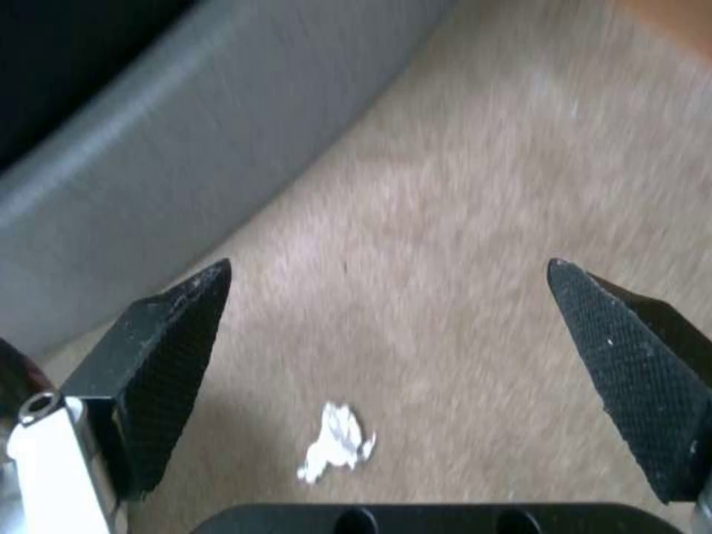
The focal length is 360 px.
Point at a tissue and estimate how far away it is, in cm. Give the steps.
Position in the image: (337, 440)
Edges: (316, 439), (367, 460)
Size in the image = sqrt((367 - 316)^2 + (460 - 439)^2) = 55 px
Real size ≈ 5.7 cm
Depth = focal length * real size / size in the image = 360 * 5.7 / 55 = 37.3 cm
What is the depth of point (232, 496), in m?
0.389
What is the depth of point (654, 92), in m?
0.372
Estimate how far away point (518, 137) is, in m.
0.406
